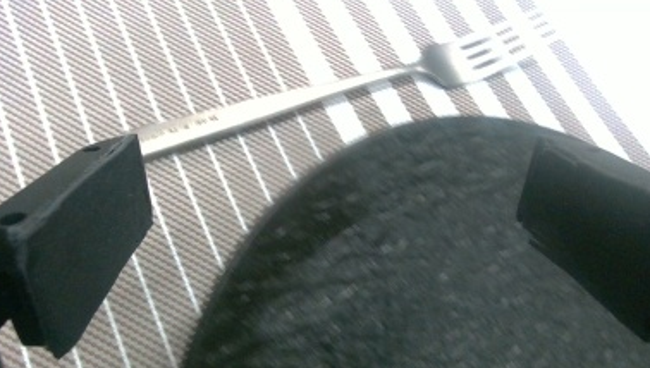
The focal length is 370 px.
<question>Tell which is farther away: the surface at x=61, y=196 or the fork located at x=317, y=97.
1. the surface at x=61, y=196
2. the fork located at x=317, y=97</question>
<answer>2</answer>
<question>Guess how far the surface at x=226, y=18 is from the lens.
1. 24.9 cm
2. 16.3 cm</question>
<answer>2</answer>
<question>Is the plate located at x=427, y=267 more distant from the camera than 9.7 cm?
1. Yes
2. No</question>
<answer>1</answer>
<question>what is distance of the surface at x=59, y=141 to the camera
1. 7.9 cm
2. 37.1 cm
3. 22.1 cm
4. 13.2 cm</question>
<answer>4</answer>
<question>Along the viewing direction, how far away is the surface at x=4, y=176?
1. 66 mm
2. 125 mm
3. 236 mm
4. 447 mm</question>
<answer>2</answer>
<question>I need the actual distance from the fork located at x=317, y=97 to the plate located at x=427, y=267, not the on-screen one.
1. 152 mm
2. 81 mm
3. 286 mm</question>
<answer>2</answer>
